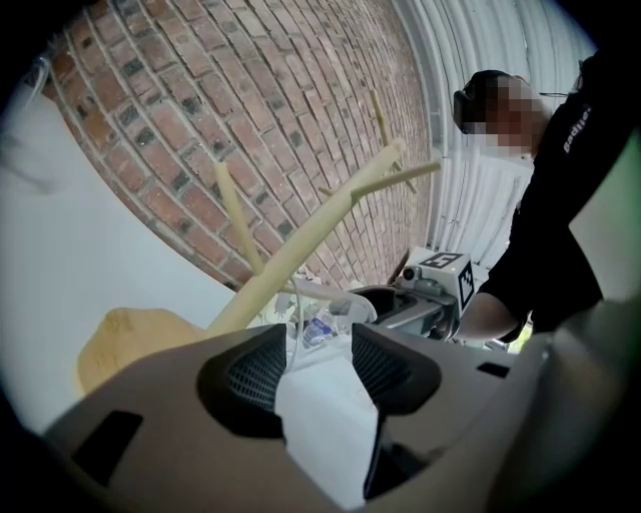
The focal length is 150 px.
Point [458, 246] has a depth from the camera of two hundred four centimetres.
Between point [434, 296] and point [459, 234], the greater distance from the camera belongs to point [459, 234].
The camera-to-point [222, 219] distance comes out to thirty-one centimetres.
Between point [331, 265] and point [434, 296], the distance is fifty centimetres.
